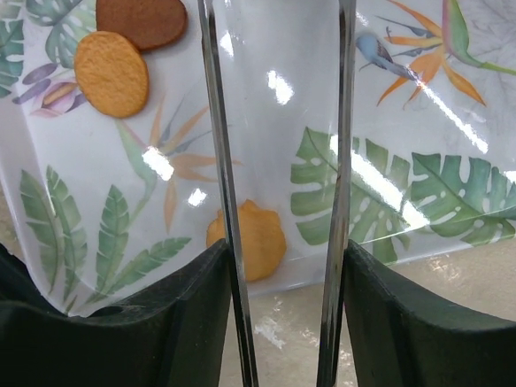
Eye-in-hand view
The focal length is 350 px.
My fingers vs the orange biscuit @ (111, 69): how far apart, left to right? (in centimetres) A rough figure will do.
Left 9 centimetres.
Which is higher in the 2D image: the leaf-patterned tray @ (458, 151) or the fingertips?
The leaf-patterned tray @ (458, 151).
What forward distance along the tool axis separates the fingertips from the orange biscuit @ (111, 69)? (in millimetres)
Roughly 88 millimetres.
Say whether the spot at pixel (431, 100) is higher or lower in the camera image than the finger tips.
Higher.
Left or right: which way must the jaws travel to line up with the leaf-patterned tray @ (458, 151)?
Right.
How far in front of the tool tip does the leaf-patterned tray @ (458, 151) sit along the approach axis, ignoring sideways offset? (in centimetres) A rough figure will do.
Roughly 6 centimetres.
